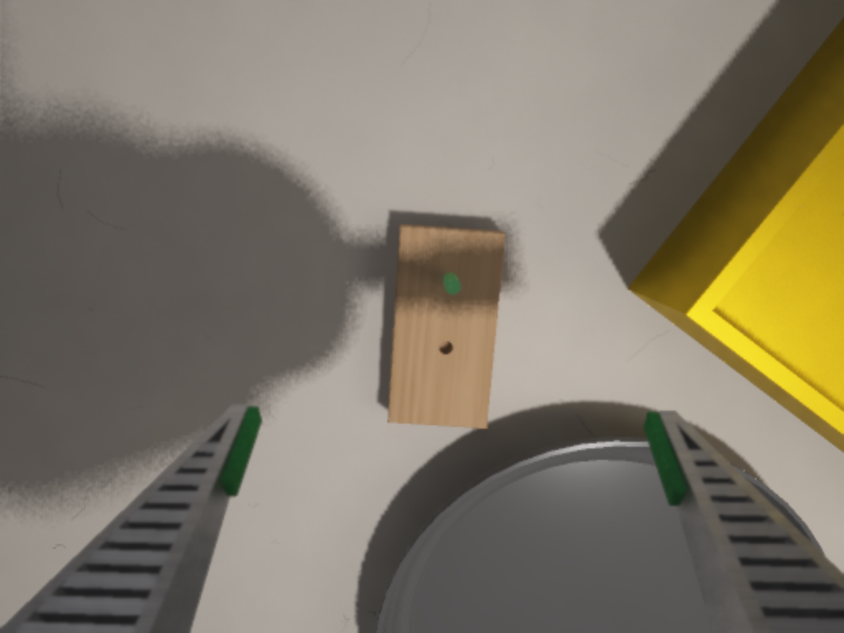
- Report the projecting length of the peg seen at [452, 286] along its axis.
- 1.5 cm
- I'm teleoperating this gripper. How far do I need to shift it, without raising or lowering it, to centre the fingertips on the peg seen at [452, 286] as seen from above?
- 2.1 cm
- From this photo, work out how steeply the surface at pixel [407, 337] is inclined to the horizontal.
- 0 degrees
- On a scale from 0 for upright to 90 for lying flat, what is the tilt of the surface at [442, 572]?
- 90 degrees
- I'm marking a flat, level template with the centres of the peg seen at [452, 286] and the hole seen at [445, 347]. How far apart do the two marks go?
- 2.3 cm
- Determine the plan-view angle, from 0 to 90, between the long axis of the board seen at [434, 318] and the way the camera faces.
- 7 degrees
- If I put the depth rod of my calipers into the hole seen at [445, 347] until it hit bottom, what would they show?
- 0.4 cm
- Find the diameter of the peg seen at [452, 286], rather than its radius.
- 0.5 cm
